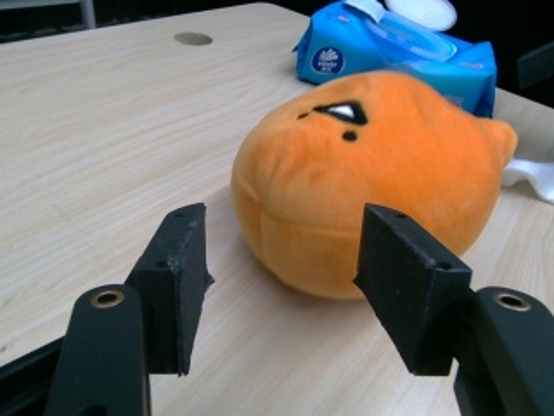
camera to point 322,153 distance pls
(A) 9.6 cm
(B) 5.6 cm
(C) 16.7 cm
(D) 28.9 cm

C

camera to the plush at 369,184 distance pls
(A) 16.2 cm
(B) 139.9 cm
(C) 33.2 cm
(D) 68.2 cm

A

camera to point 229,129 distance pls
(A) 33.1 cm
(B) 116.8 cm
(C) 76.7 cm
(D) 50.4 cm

A

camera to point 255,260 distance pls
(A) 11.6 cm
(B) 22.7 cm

B

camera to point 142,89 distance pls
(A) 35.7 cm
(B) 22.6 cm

A

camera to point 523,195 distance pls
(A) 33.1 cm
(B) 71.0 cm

A

